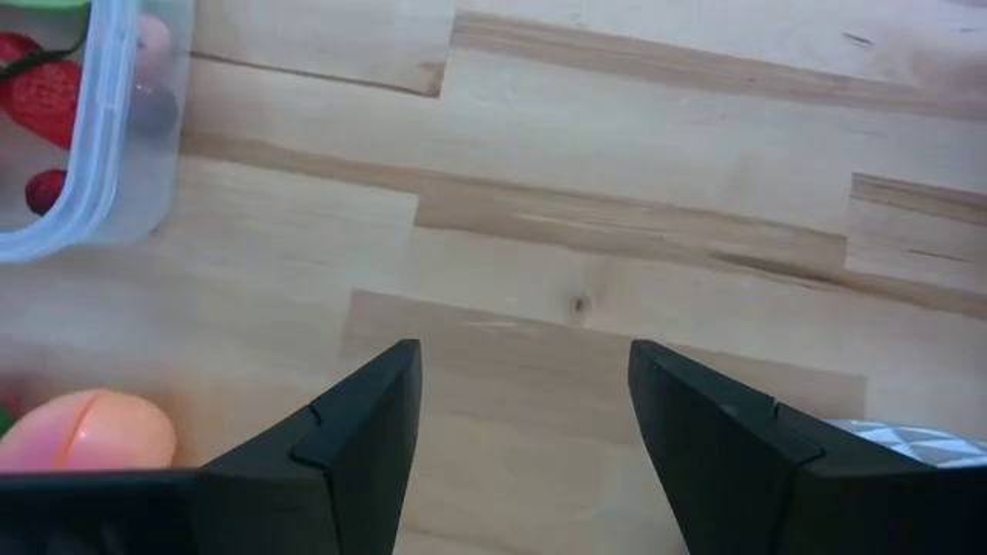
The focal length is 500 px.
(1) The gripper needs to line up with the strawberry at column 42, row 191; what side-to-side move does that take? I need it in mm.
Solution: About 183 millimeters left.
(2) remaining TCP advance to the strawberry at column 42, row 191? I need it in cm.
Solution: That'd be 9.4 centimeters.
